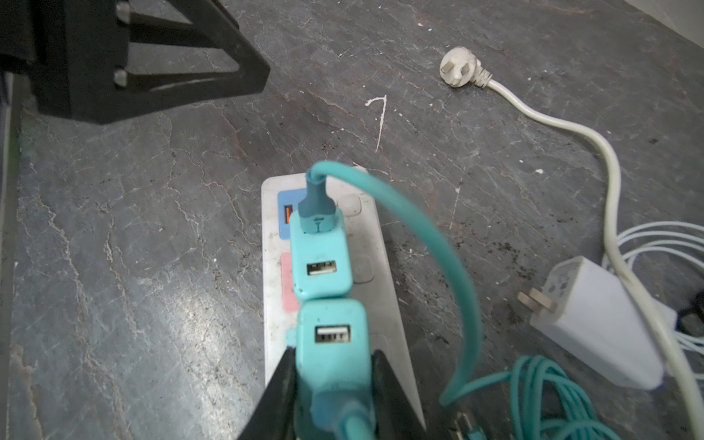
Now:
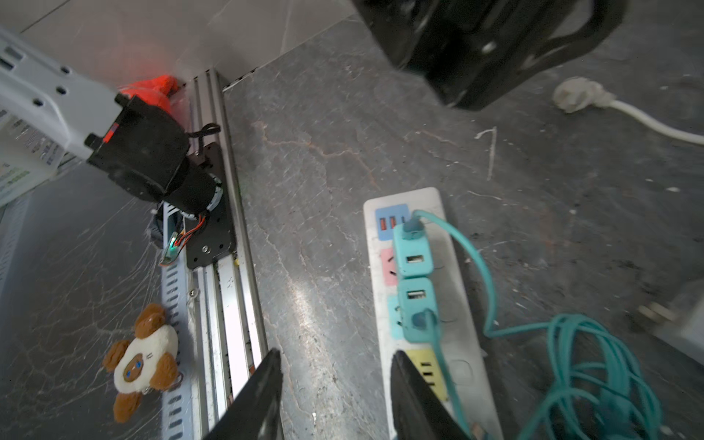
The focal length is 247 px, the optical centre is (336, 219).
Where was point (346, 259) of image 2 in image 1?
[181, 249]
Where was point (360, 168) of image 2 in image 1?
[222, 127]
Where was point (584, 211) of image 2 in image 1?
[467, 190]
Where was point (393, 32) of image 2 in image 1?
moved
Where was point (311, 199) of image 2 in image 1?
[141, 163]
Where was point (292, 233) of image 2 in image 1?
[98, 212]
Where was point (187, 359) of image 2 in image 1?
out of view
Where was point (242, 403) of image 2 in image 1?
on the gripper
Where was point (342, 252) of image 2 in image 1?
[176, 240]
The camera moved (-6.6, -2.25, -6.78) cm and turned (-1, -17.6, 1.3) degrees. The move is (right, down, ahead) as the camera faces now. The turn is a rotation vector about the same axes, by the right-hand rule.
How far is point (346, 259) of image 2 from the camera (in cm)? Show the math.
In image 1: (181, 249)
Lens distortion: small
Without the rotation = (181, 249) rotated by (1, 17.6, -1.3) degrees = (273, 243)
Disparity in x = 273 − 346 = -73 px
Pixels from centre = 273 − 336 = -63 px
Depth = (focal length × move right − pixels from centre × move ahead) ÷ disparity = (247 × (-6.6) − (-63) × (-6.78)) ÷ (-73) = (-1630.2 − 427.14) ÷ (-73) = -2057.34 ÷ (-73) = 28.2 cm
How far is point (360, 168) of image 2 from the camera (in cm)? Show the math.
In image 1: (222, 127)
Lens distortion: small
Without the rotation = (222, 127) rotated by (1, 17.6, -1.3) degrees = (303, 132)
Disparity in x = 303 − 360 = -57 px
Pixels from centre = 303 − 336 = -33 px
Depth = (focal length × move right − pixels from centre × move ahead) ÷ disparity = (247 × (-6.6) − (-33) × (-6.78)) ÷ (-57) = (-1630.2 − 223.74) ÷ (-57) = -1853.94 ÷ (-57) = 32.5 cm
